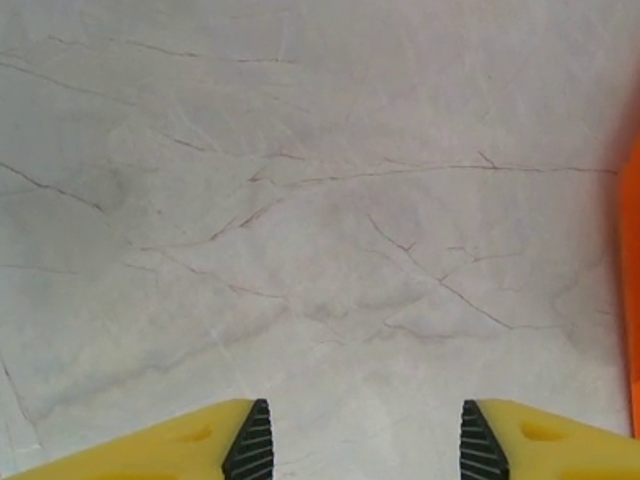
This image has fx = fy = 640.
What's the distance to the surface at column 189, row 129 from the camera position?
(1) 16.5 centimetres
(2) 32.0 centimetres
1
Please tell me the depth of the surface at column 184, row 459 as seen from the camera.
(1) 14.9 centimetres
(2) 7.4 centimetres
2
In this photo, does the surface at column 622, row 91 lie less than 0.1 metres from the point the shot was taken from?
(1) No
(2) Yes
1
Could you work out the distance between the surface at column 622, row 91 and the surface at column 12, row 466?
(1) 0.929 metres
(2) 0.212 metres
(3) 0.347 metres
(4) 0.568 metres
2
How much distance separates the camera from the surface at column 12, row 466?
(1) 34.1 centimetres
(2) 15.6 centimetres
2
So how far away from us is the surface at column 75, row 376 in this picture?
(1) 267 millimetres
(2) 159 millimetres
2
